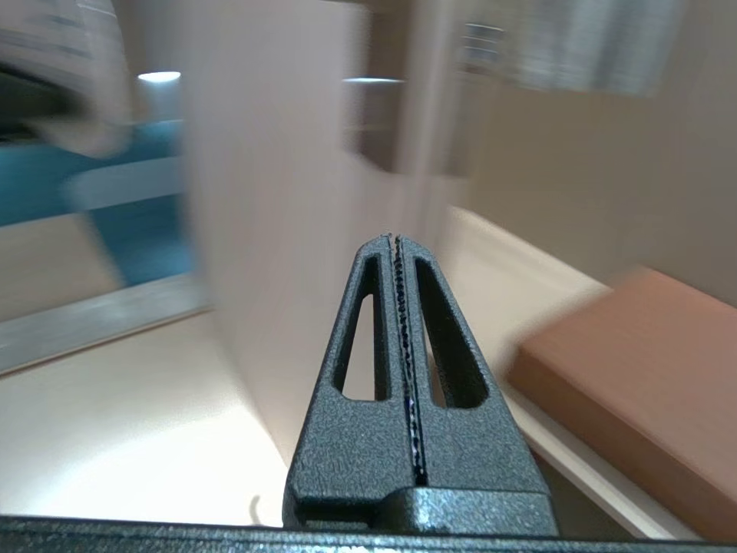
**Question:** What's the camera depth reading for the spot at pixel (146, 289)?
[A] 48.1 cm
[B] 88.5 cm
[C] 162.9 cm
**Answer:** [C]

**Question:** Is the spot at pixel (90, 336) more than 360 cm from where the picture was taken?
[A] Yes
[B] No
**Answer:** [B]

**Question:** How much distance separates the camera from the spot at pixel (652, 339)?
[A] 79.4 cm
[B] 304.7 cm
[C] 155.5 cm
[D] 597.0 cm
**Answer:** [A]

